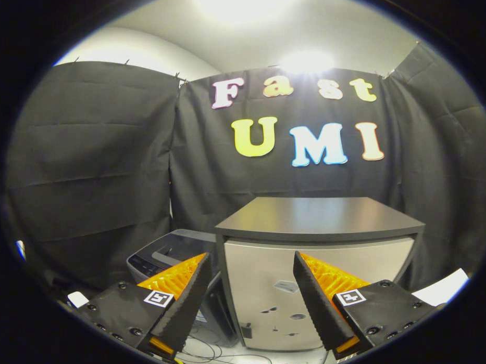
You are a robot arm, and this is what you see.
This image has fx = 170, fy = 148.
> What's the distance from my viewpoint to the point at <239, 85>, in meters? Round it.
I'd estimate 1.17 meters.
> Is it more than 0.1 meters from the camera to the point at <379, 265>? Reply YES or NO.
YES
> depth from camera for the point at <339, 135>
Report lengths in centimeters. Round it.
Estimated at 95 centimeters.
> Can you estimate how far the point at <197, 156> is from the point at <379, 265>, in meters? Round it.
Somewhere around 1.24 meters.
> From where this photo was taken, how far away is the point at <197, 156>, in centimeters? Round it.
Close to 122 centimeters.
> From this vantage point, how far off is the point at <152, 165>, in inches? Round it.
It's 43 inches away.
